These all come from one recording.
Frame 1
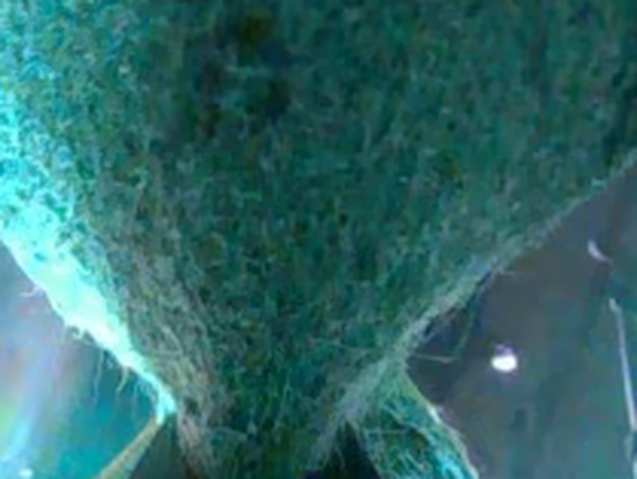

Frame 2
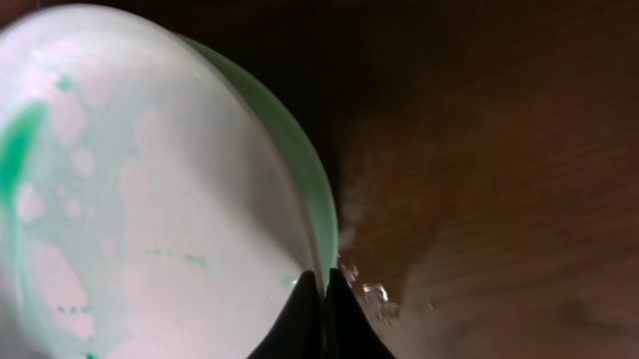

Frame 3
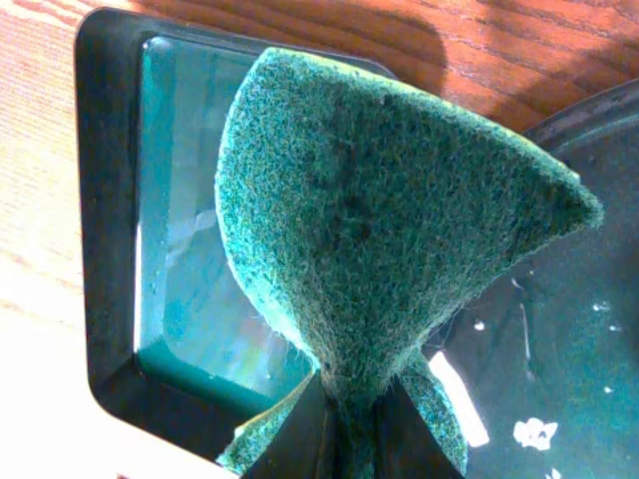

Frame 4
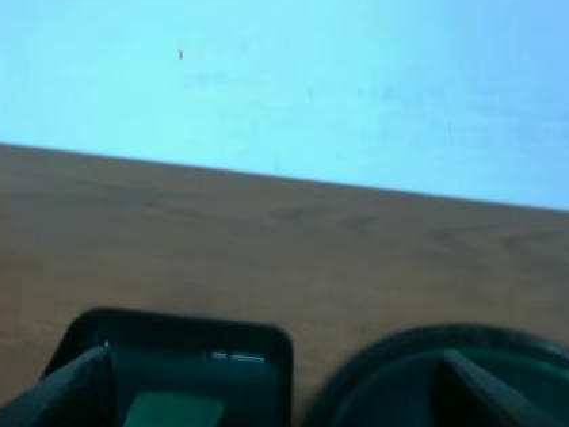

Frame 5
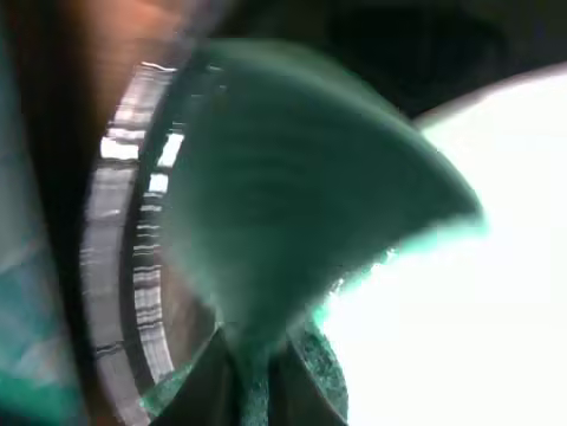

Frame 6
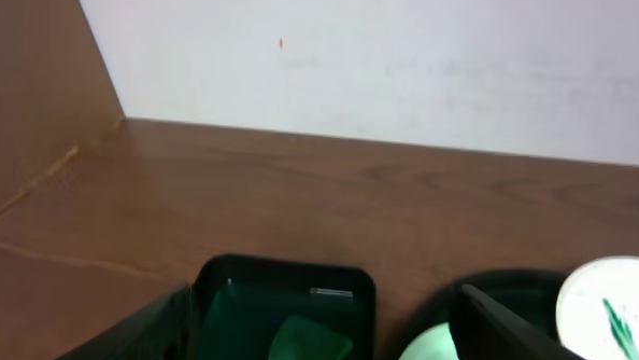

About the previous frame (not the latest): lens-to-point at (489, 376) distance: 0.152m
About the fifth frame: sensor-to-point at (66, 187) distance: 0.155m
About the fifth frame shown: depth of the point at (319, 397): 0.063m
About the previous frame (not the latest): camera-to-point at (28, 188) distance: 0.160m
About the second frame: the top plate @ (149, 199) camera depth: 0.133m
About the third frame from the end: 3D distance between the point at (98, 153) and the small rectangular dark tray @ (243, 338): 0.435m
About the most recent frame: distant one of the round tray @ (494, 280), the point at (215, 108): the point at (215, 108)
